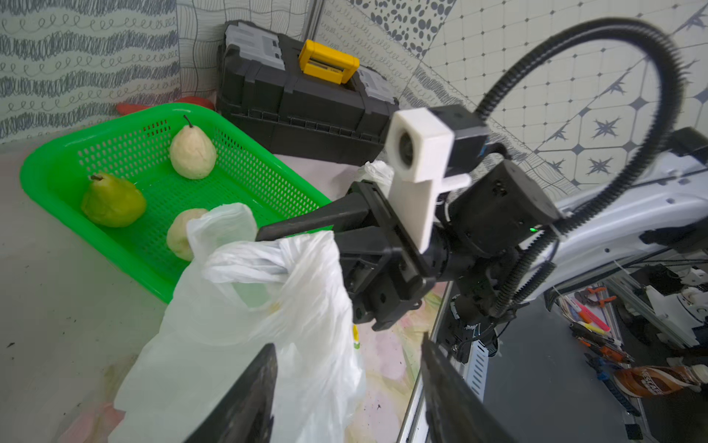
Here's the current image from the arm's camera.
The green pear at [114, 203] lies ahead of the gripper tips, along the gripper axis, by 242 mm.
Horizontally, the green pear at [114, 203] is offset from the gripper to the left.
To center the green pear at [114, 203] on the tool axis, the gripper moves 314 mm left and 49 mm down.
